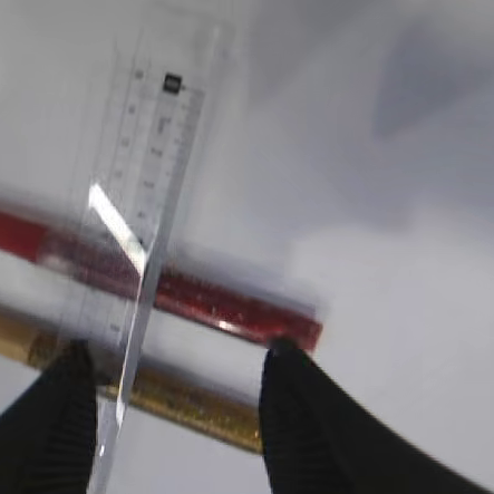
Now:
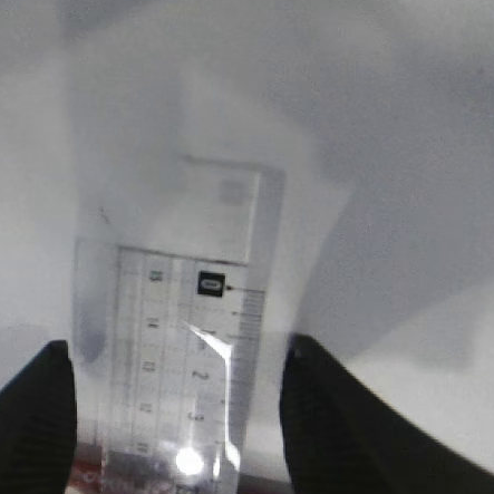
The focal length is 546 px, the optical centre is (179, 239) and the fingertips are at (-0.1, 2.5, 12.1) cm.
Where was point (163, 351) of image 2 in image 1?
[136, 129]
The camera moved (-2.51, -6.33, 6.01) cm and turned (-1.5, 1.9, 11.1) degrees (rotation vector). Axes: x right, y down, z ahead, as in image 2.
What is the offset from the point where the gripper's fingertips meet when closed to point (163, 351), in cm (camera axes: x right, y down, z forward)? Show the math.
In image 1: (136, 129)
Lens distortion: small
Without the rotation = (136, 129) rotated by (1.5, -1.9, -11.1) degrees = (96, 126)
Disparity in y = 126 - 351 = -225 px
Pixels from centre = 126 - 239 = -113 px
Depth = (focal length · move down - pixels from centre · move ahead) / disparity = (546 · (-6.33) - (-113) · 6.01) / (-225) = (-3456.18 - (-679.13)) / (-225) = -2777.05 / (-225) = 12.3 cm
Right of the camera = (x - centre x) · depth / focal length = (163 - 179) · 12.3 / 546 = -0.4 cm
Down from the camera = (y - centre y) · depth / focal length = (351 - 239) · 12.3 / 546 = 2.5 cm
From the fingertips = (right, down, depth) - fingertips = (-0.4, 2.5, 12.3) - (-0.1, 2.5, 12.1) = (-0.3, 0.0, 0.2) cm
Is that point where the fingertips would close? yes
